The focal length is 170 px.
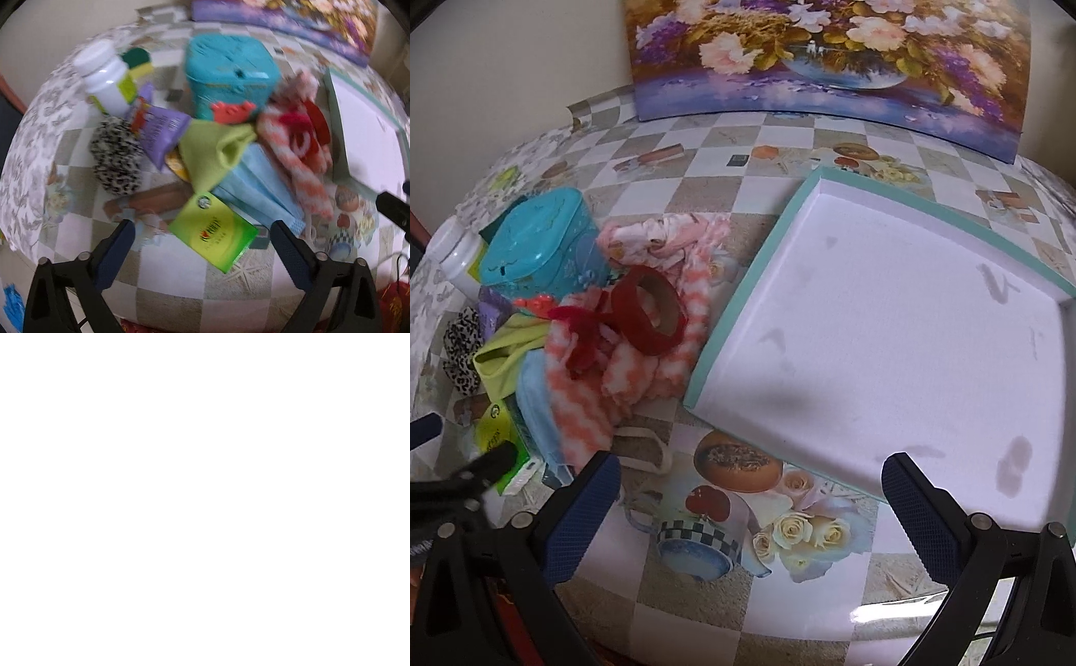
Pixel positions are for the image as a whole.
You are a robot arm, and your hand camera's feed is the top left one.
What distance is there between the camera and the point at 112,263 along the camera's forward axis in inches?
2.70

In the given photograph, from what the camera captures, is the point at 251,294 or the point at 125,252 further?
the point at 251,294

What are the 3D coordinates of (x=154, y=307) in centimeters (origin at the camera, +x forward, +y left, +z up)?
(12.2, 5.3, -14.6)

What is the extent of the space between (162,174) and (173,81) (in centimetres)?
14.8

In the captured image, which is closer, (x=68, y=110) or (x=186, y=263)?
(x=186, y=263)

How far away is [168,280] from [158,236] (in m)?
0.05

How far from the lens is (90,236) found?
5.86 inches

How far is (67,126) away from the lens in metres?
0.21

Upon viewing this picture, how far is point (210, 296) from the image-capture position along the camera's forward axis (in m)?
0.13

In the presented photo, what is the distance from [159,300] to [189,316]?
0.115 ft

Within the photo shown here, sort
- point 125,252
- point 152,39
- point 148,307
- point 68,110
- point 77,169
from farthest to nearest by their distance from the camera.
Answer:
point 152,39 → point 68,110 → point 77,169 → point 148,307 → point 125,252

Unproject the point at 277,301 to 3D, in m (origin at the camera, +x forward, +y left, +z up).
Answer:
(0.123, -0.080, -0.144)

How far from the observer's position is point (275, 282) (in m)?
0.13

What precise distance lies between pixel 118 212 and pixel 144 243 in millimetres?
45

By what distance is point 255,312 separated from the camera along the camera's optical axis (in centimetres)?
11.9

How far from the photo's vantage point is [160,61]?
24.8cm

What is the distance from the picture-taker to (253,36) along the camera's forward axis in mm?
285
